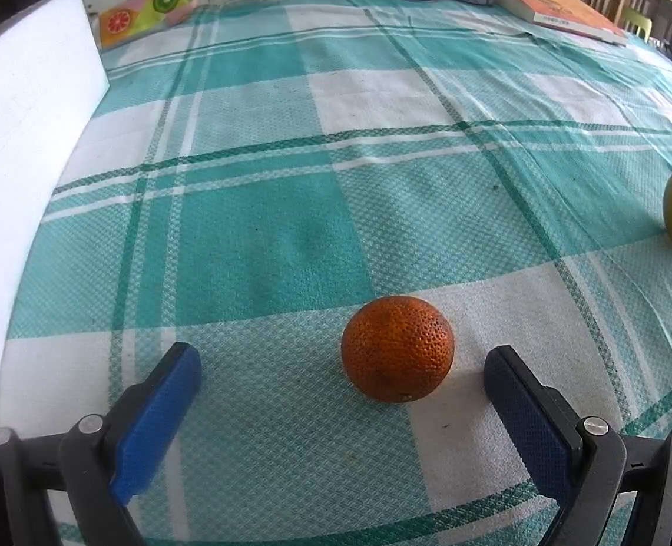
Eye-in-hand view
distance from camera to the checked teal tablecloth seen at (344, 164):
0.168 m.
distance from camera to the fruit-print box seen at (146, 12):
0.287 m.
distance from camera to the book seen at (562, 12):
0.325 m.
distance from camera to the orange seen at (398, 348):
0.092 m.
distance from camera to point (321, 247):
0.141 m.
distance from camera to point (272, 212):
0.152 m.
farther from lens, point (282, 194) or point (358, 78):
Point (358, 78).
